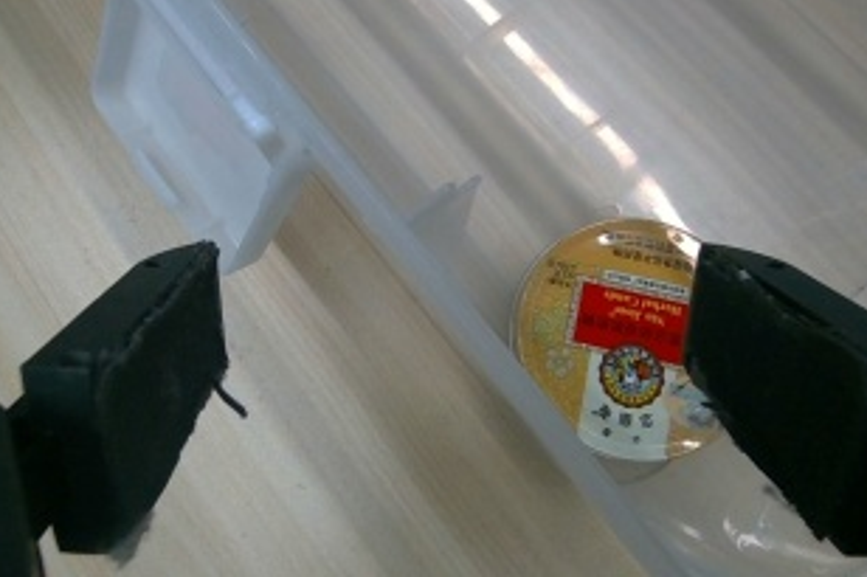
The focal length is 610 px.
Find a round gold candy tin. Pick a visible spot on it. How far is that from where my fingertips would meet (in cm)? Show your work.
Where the fingertips would meet: at (449, 285), depth: about 11.2 cm
Round gold candy tin: at (606, 288), depth: about 17.5 cm
Forward = object depth - fingertip depth = 17.5 - 11.2 = 6.3 cm
Right of the fingertips: about 5.0 cm
Down from the fingertips: about 0.5 cm
Straight-line distance = sqrt(forward^2 + right^2 + down^2) = sqrt(6.3^2 + 5.0^2 + 0.5^2) = 8.1 cm
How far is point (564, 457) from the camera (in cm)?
18.8
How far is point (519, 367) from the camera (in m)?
0.177
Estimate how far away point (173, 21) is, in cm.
11.7
